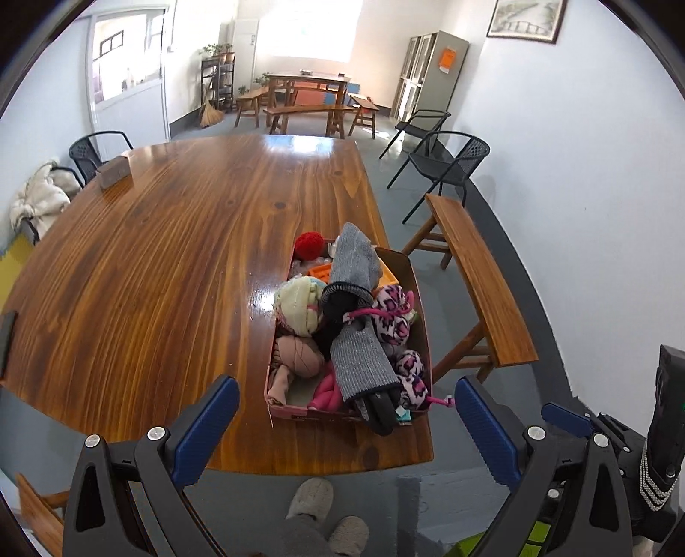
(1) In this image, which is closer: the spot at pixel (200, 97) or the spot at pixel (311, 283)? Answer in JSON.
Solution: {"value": "spot at pixel (311, 283)"}
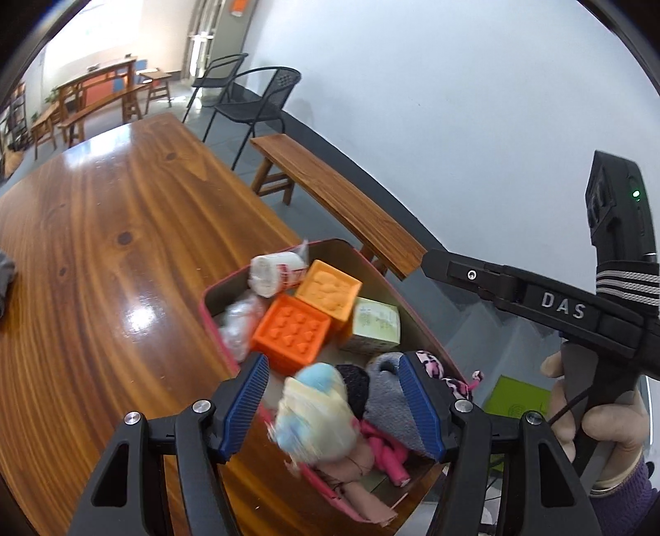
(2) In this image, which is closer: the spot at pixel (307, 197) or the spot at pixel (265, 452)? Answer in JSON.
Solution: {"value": "spot at pixel (265, 452)"}
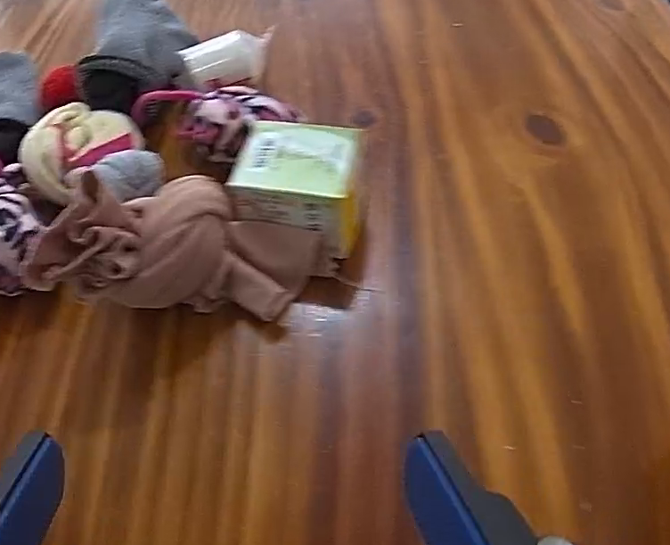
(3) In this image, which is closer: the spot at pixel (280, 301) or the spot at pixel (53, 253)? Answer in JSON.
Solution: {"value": "spot at pixel (53, 253)"}
